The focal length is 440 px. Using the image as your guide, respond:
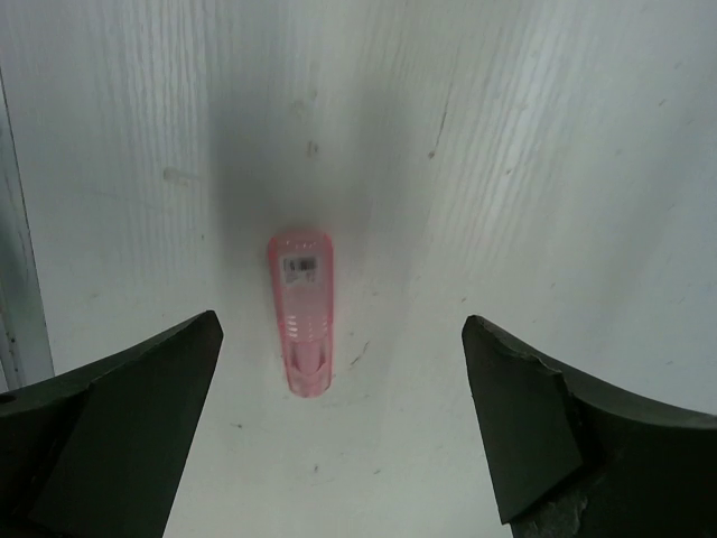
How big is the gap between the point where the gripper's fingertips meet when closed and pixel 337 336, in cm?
6.5

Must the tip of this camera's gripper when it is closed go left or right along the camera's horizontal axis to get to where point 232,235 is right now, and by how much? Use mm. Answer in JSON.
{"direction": "left", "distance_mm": 46}

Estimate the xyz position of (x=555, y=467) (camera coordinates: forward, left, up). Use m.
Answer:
(0.082, -0.037, -0.036)

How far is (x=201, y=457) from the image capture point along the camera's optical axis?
9.38 inches

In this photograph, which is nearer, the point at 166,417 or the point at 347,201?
the point at 166,417

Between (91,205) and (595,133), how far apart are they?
0.676 feet

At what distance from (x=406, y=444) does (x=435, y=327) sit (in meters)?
0.08

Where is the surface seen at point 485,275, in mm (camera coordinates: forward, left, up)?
(207, -60, 0)

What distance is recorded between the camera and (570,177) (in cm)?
18.9

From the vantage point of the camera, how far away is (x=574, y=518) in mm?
76

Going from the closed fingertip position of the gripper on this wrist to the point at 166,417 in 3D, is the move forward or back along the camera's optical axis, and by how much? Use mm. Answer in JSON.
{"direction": "back", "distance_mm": 39}

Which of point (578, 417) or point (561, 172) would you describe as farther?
point (561, 172)

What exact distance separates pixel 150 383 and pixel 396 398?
15.6cm

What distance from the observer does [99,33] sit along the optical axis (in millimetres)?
144

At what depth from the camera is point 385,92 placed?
0.16m

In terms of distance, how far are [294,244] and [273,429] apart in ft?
0.38

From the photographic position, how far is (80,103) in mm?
153

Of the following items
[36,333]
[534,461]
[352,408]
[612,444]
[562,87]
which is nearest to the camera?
[612,444]

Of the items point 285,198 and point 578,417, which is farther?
point 285,198

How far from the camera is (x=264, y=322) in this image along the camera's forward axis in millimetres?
203

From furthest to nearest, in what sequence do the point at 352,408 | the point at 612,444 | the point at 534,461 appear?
the point at 352,408, the point at 534,461, the point at 612,444

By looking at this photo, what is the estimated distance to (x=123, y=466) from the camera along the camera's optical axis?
9.0cm

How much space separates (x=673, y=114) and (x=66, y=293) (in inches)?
10.52

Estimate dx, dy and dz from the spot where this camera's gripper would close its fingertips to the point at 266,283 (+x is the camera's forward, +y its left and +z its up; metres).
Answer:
(0.045, 0.035, 0.013)

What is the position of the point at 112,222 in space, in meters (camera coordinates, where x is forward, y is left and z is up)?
(0.173, 0.098, 0.021)

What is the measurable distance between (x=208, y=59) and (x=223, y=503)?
9.34 inches

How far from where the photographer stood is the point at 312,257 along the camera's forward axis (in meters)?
0.18
